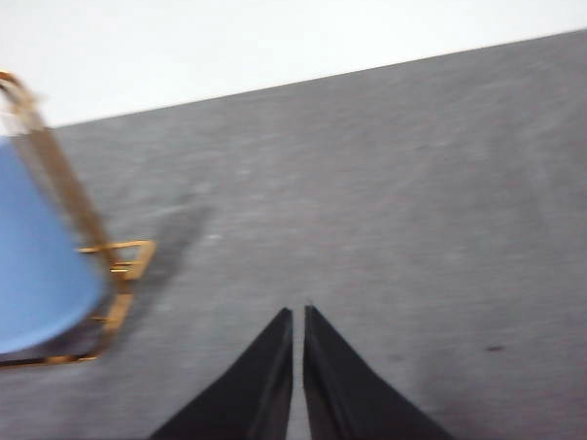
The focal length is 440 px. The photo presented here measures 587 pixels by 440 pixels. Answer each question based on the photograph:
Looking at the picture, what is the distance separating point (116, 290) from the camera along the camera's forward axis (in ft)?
1.142

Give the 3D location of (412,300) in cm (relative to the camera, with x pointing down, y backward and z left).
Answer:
(5.1, -27.6, -7.5)

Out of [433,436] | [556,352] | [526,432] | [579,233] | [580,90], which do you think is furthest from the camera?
[580,90]

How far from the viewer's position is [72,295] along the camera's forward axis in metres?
0.267

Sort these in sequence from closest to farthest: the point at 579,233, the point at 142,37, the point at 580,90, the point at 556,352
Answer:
1. the point at 556,352
2. the point at 579,233
3. the point at 580,90
4. the point at 142,37

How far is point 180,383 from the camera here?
263mm

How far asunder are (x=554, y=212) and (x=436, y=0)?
0.420m

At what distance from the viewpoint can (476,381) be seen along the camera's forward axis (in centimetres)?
22.4

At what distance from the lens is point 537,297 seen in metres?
0.258

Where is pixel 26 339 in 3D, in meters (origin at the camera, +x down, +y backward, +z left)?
(0.069, -0.254, 0.153)

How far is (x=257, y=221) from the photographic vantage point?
1.268 feet

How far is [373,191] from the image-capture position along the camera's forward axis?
387mm

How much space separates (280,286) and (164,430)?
0.803 feet

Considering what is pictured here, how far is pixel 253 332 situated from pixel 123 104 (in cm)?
56.8

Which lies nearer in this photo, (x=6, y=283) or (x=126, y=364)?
(x=6, y=283)

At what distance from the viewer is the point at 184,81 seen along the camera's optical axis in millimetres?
693

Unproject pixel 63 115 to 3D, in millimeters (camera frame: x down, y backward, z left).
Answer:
(-176, -738, 384)

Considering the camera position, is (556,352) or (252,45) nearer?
(556,352)

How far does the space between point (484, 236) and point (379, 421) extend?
0.886ft

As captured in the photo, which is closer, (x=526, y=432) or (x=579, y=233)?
(x=526, y=432)

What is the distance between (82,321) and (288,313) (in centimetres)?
26.5

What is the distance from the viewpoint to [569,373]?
21.6cm

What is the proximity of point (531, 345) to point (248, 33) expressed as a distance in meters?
0.571
